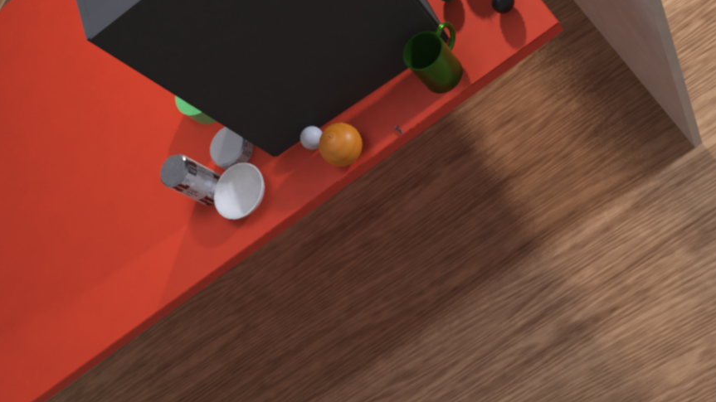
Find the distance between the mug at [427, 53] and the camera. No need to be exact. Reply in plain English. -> I'd estimate 1.4 metres.
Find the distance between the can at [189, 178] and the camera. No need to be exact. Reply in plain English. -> I'd estimate 1.5 metres.
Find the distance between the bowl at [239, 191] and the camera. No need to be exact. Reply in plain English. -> I'd estimate 1.5 metres.
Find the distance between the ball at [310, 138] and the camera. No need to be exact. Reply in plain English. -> I'd estimate 1.4 metres.
